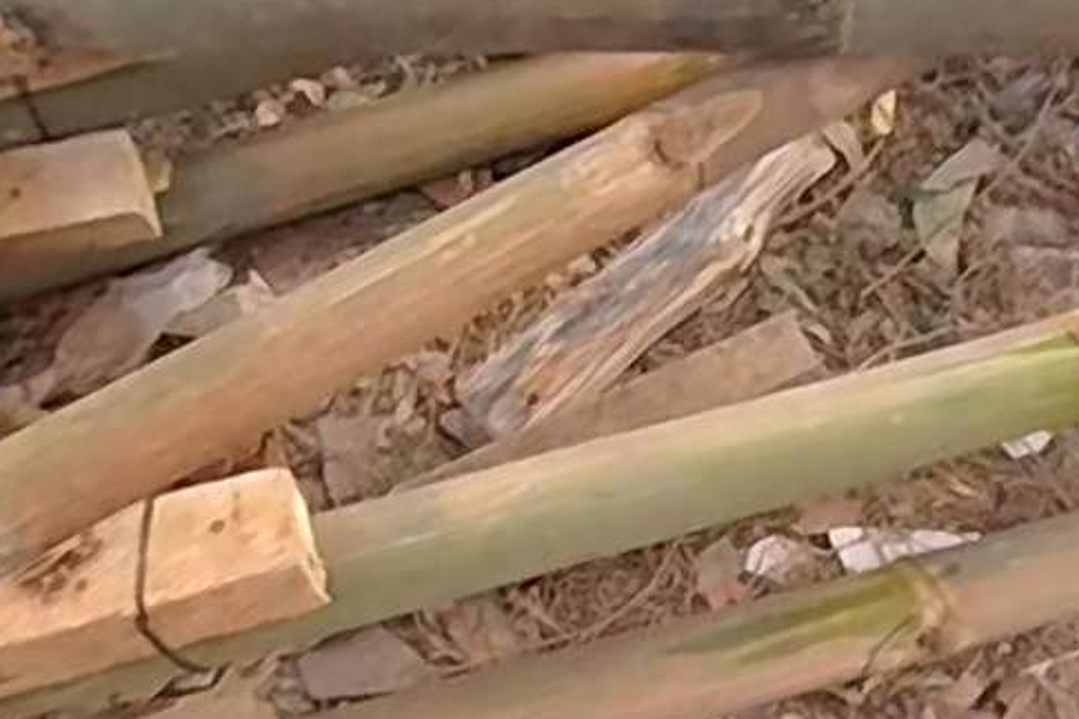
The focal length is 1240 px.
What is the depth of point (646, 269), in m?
0.761
